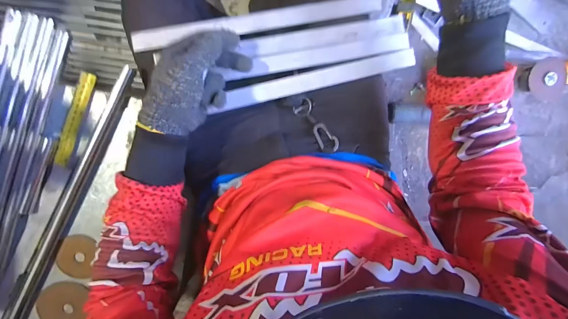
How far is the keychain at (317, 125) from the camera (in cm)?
43.4
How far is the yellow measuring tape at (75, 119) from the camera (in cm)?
41.5
